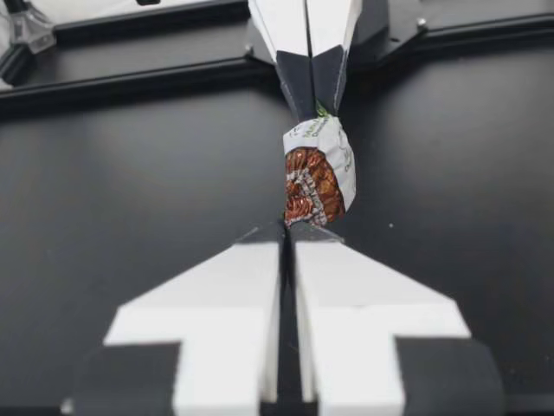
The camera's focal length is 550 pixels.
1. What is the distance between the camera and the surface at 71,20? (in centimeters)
Roughly 81.9 cm.
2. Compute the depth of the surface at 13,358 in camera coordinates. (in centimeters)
It's roughly 39.0 cm from the lens.
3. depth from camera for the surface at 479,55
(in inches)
The camera is 22.3 in from the surface at 479,55.
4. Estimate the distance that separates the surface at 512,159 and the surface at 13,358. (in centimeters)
It comes to 40.6 cm.
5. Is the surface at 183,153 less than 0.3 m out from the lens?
no
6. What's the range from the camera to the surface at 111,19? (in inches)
It's 30.5 in away.
